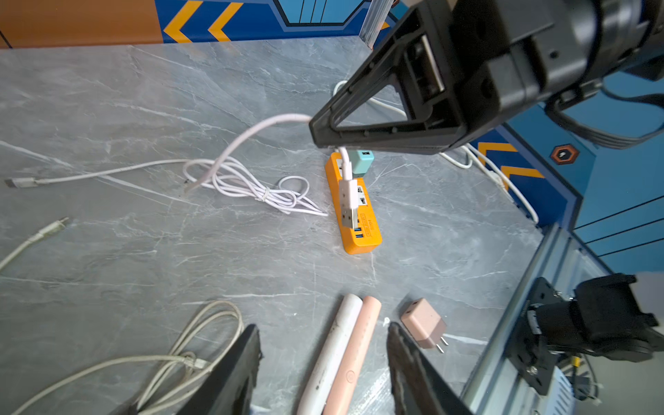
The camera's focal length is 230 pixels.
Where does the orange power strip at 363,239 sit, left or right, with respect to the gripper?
Right, I think.
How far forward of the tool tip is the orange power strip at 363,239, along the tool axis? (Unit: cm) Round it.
That'd be 21 cm.
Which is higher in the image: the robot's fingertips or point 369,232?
Point 369,232 is higher in the image.
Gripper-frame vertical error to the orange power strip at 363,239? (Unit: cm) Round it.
It's 10 cm down.
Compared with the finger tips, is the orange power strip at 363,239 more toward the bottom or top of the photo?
The orange power strip at 363,239 is closer to the top edge than the finger tips.
